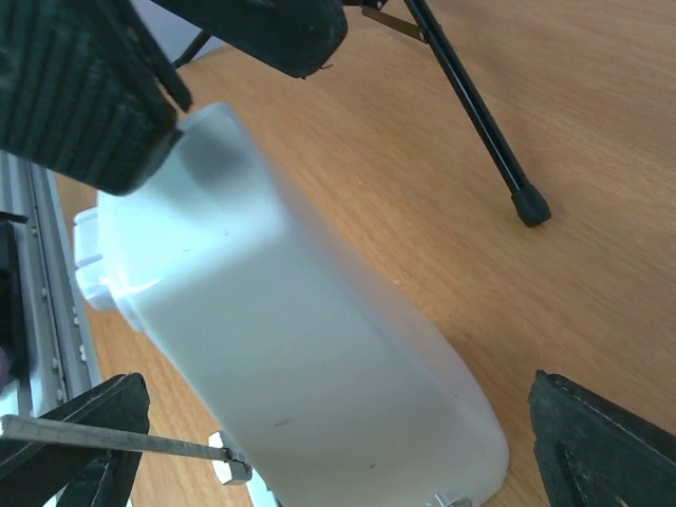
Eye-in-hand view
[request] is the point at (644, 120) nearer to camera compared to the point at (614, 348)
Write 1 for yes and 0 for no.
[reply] 0
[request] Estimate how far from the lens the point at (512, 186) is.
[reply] 27.0 cm.
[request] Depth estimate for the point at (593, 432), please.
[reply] 7.1 cm.
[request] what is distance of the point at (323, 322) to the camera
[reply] 7.0 cm.
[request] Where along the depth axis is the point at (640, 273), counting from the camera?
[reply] 23.6 cm.
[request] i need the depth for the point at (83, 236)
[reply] 6.7 cm.
